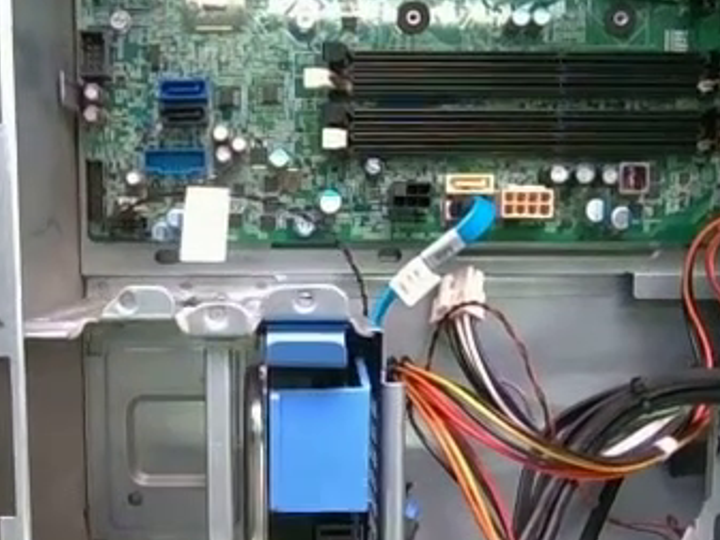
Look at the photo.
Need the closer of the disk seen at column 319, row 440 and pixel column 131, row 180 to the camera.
The disk seen at column 319, row 440 is closer to the camera.

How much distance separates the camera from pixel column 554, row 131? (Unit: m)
I'd estimate 0.32 m.

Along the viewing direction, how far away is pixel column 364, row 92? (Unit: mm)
I'd say 310 mm.

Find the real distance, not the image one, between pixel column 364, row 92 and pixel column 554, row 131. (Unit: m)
roughly 0.07 m

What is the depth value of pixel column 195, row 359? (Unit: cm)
33 cm from the camera.

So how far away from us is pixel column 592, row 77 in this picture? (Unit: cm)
Somewhere near 32 cm.

